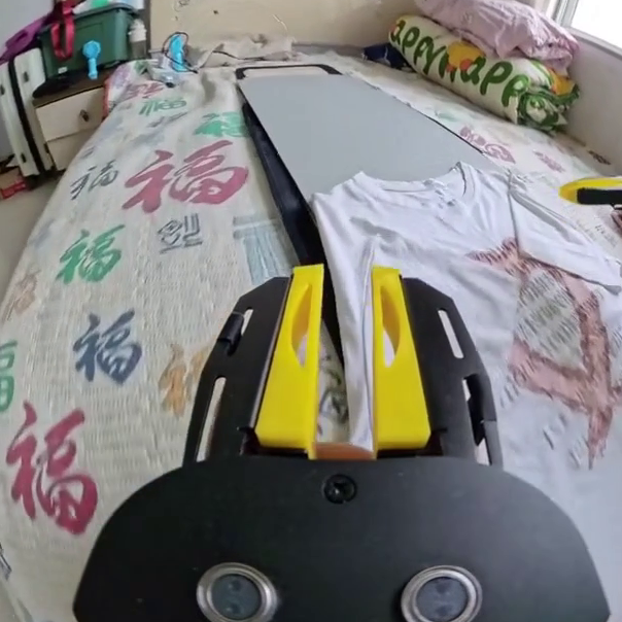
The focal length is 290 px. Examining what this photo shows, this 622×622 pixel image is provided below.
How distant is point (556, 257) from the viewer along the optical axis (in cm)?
61.5

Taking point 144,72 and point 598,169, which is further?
point 144,72

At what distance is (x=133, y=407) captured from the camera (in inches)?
16.65

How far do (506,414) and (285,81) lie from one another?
1920mm

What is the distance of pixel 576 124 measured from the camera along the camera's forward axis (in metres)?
1.58

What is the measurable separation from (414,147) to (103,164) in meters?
1.18

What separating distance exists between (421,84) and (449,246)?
2176 millimetres

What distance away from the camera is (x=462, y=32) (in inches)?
58.25

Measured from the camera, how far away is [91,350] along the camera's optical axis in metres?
0.47

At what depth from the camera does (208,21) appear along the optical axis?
6.096 feet

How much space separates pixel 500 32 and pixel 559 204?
67.05 inches

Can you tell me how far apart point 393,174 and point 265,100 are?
2.816ft

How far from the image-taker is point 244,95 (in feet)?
4.00

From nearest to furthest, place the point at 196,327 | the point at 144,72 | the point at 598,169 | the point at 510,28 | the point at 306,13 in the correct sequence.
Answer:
1. the point at 196,327
2. the point at 510,28
3. the point at 598,169
4. the point at 144,72
5. the point at 306,13

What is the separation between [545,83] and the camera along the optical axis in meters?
1.29

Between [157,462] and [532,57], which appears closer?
[157,462]

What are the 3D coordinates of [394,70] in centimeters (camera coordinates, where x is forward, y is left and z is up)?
(207.3, -76.0, 228.6)

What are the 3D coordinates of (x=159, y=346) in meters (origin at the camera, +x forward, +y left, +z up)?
(0.484, 0.269, -0.069)

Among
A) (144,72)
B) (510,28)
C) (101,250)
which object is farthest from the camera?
(144,72)

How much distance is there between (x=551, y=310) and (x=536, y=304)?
45mm

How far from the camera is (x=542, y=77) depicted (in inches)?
49.35

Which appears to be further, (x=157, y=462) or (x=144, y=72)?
(x=144, y=72)

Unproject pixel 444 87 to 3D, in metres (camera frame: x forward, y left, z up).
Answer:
(1.891, -1.163, 1.975)
